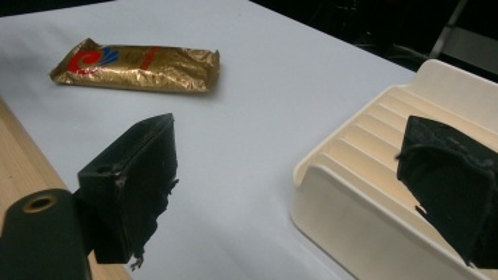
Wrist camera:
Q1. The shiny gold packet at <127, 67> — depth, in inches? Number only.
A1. 14.0

